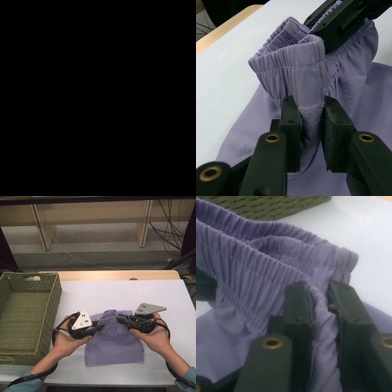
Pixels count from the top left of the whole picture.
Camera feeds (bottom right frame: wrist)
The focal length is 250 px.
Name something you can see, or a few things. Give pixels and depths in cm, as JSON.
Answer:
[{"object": "cloth", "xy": [246, 256], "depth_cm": 9.8}]

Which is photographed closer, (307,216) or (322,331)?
(322,331)

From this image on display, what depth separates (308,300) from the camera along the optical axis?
0.088 meters

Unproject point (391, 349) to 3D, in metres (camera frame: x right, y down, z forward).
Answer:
(0.025, 0.014, 0.066)

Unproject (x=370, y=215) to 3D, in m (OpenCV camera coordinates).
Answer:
(0.116, -0.119, 0.379)

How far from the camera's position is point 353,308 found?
0.083 meters

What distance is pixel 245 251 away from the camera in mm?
97

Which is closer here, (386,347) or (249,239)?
(386,347)

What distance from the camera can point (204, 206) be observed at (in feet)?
0.380

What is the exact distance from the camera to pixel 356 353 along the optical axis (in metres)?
0.075

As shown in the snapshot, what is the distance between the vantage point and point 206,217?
0.117m

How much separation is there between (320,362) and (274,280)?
0.038 m

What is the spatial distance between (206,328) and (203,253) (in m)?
0.147

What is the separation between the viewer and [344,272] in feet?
0.371

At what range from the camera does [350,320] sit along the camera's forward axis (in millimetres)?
76

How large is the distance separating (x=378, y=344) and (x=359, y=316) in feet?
0.039

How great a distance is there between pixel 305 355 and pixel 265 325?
0.094 feet

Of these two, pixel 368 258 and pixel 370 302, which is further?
pixel 368 258
